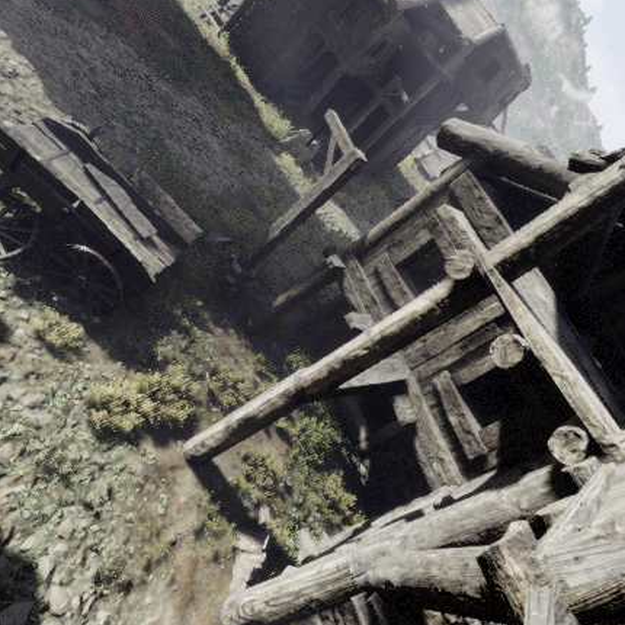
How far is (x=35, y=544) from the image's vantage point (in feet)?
18.1

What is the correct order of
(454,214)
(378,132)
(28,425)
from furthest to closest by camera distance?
(378,132) > (28,425) > (454,214)

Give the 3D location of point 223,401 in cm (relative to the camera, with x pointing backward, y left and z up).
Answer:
(-864, 154, -157)

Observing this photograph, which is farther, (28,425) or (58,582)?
(28,425)

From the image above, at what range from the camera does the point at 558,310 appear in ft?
20.8

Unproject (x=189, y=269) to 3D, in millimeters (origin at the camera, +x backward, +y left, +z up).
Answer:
(-9681, 2405, 891)

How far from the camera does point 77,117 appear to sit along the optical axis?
10.6 meters

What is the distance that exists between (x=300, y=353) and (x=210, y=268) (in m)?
2.98

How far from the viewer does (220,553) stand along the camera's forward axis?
7054 mm

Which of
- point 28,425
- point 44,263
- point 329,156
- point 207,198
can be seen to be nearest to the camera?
point 28,425

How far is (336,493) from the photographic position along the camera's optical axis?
31.3ft

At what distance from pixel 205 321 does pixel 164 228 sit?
78.6 inches

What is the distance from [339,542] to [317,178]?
15829 mm

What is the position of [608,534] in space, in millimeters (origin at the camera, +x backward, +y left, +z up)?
(-2081, -1390, -1037)

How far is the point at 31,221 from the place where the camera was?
26.2 ft

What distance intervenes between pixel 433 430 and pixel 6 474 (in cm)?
564

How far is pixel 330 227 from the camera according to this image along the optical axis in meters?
17.4

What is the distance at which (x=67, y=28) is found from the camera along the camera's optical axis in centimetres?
1248

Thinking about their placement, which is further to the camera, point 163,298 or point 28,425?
point 163,298

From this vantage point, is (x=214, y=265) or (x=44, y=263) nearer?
(x=44, y=263)

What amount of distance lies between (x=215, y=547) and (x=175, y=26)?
18.6 metres

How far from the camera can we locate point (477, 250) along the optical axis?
182 inches

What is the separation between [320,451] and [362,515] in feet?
5.58
